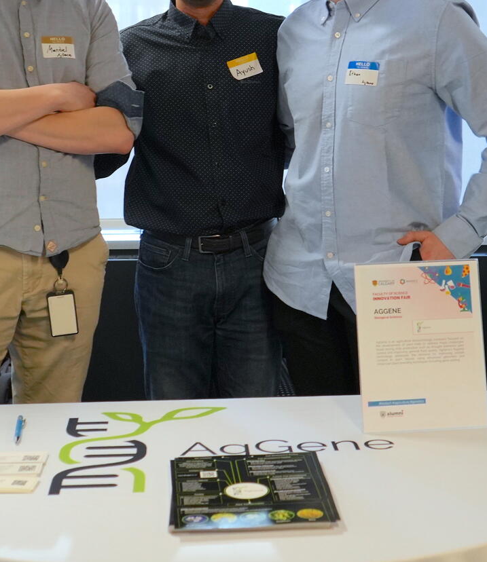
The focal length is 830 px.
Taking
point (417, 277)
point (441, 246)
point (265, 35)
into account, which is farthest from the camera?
point (265, 35)

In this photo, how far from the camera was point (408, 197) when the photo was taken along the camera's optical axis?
1999 mm

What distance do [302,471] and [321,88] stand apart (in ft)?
3.45

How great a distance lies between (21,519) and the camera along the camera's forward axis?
119 cm

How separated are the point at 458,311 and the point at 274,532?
1.89 feet

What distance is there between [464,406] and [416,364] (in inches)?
4.7

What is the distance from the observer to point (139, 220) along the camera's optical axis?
90.9 inches

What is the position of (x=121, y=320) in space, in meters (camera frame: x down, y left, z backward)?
(0.17, 0.53, -3.57)

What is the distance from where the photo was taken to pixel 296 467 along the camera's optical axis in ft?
4.47

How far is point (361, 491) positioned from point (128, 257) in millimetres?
2450

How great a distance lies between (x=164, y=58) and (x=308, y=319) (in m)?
0.84

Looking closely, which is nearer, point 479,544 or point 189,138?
point 479,544

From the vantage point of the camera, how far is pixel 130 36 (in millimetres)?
2385

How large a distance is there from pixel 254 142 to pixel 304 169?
0.25 meters

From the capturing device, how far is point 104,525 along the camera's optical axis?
1182 millimetres

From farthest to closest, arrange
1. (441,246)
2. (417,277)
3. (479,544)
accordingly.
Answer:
(441,246) → (417,277) → (479,544)

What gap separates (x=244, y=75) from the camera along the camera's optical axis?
2.28m

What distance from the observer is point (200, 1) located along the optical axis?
7.49 feet

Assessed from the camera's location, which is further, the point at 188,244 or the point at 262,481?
the point at 188,244

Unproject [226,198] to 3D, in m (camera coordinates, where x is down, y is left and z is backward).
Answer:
(-0.22, 0.05, -2.23)

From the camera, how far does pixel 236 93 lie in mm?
2263

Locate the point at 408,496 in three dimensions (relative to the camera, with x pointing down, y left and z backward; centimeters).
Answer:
(32, -25, -128)
